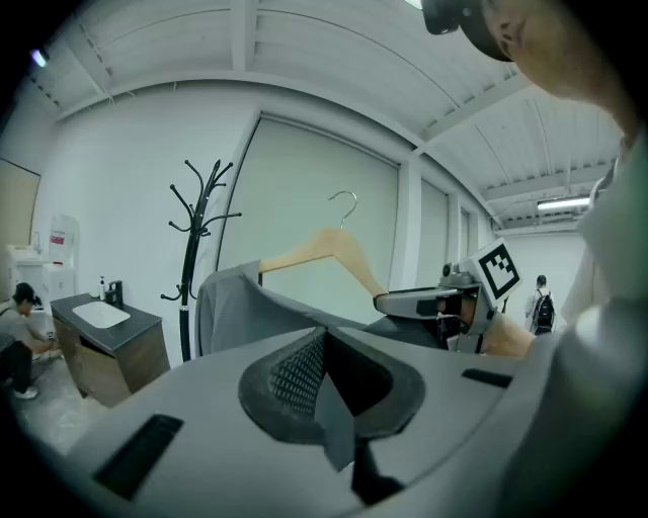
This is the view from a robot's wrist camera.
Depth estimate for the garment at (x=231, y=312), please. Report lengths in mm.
190 millimeters

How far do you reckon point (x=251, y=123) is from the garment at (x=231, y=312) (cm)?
150.6 centimeters

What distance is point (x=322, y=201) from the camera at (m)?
1.269 meters

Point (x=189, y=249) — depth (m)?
0.599 meters

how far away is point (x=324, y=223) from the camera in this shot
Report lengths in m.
1.277 meters

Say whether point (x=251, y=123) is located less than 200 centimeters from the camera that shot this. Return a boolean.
True

